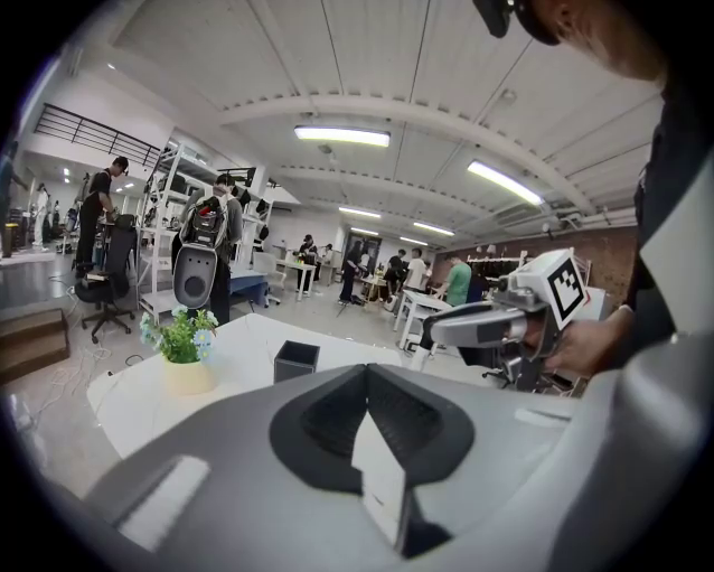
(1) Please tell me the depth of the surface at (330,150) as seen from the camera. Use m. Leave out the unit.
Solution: 1.93
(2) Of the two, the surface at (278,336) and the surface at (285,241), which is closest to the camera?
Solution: surface at (278,336)
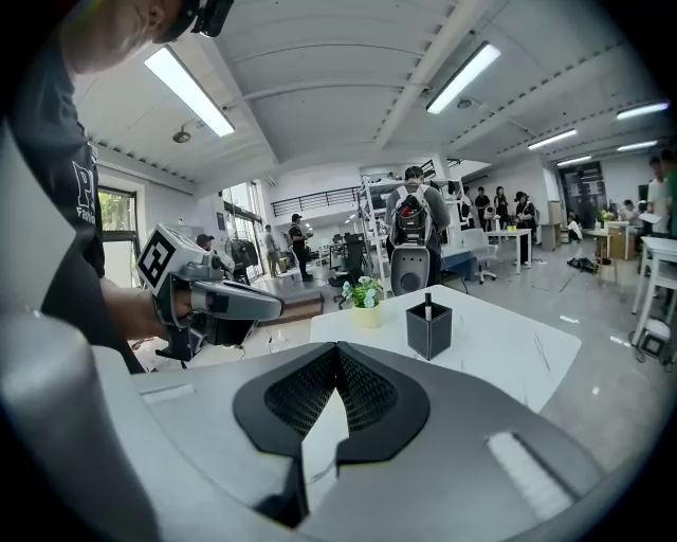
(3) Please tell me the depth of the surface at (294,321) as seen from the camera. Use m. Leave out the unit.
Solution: 2.36
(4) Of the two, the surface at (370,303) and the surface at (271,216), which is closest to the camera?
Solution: surface at (370,303)
